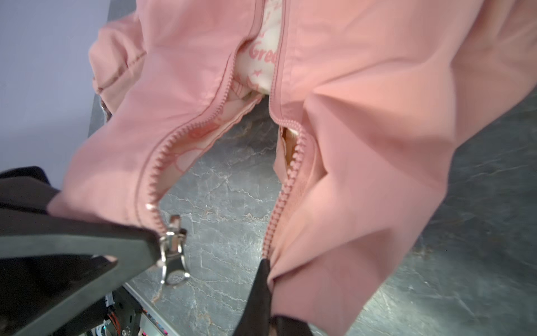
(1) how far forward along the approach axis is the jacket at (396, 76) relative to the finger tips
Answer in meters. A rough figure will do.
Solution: 0.05 meters.
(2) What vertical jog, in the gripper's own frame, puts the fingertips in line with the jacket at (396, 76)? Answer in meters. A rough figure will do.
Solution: Up: 0.08 meters.
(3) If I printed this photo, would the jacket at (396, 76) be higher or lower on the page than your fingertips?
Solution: Higher.
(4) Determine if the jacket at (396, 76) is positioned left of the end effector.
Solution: No.
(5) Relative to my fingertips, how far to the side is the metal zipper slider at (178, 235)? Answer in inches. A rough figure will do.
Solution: Left: 2 inches.
